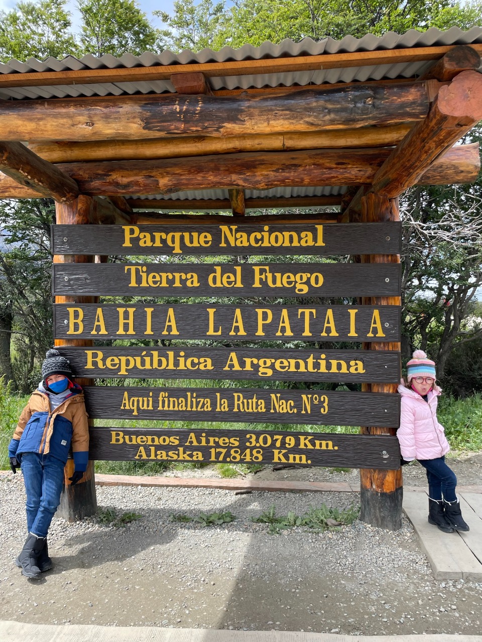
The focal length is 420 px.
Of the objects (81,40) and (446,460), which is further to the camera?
(81,40)

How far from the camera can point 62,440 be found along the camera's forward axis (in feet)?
11.6

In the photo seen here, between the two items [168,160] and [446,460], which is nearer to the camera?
[168,160]

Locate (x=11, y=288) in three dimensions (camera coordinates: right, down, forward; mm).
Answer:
(-6338, -894, 11648)

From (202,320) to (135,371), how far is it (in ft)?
2.49

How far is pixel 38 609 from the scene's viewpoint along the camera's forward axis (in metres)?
2.84

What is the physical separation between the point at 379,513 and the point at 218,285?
2.50 metres

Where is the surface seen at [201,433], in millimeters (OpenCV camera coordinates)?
(-359, 1021, 3840)

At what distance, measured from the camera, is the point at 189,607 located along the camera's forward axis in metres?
2.86

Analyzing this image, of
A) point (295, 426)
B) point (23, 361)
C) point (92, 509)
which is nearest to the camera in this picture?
point (92, 509)

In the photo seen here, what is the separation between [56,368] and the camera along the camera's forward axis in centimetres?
355

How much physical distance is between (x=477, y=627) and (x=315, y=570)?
3.62ft

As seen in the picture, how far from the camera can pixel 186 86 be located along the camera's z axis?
8.86 ft

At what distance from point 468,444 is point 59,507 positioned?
6.11m

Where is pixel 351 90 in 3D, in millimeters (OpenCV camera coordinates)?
(713, -1497, 2732)

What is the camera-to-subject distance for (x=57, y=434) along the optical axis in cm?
351

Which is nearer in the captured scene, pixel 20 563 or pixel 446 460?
pixel 20 563

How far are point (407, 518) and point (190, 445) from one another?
2131 millimetres

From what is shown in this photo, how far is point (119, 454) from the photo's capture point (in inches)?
153

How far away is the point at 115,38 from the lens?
14.6 m

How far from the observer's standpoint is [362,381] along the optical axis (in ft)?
11.8

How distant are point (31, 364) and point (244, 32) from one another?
1264 cm

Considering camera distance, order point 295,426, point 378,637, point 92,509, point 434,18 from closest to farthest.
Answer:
point 378,637 → point 92,509 → point 295,426 → point 434,18
